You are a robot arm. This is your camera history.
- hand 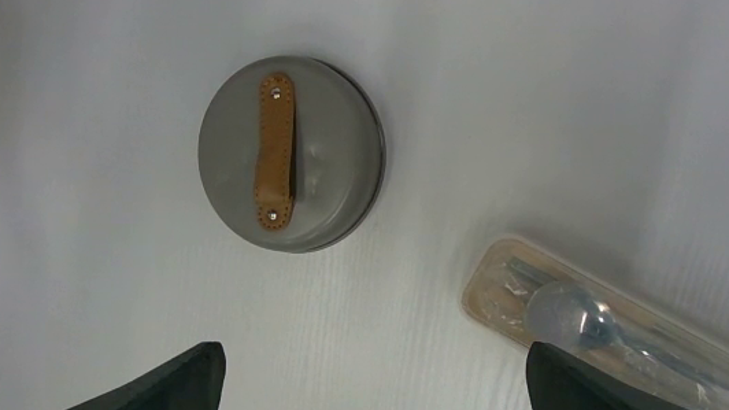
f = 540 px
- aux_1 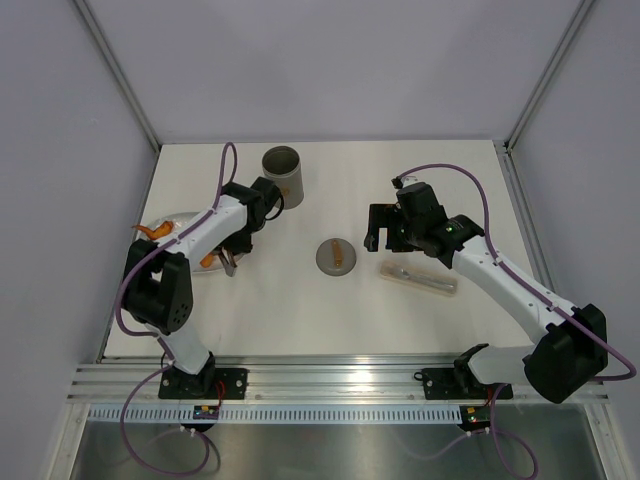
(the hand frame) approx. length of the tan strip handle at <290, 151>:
8.2 centimeters
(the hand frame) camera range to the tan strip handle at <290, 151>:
27.9 centimeters
